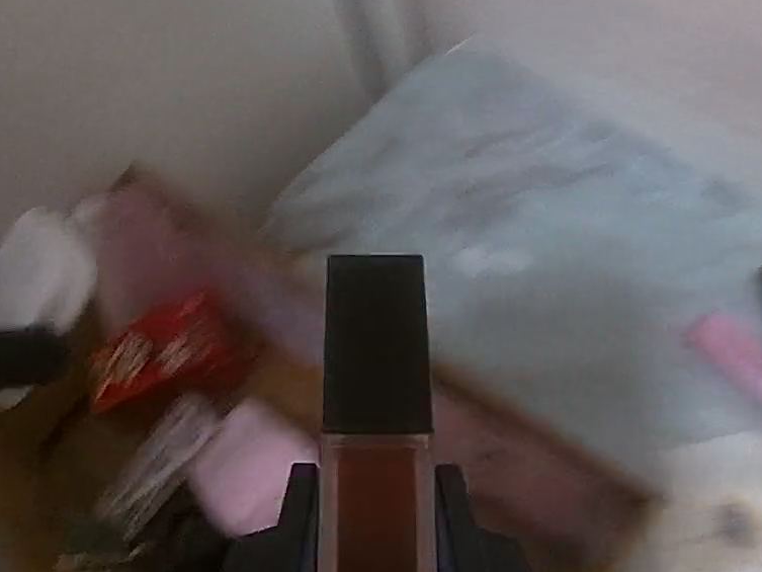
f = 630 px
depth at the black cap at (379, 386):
4.6 in.
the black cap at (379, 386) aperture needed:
0.8 in.
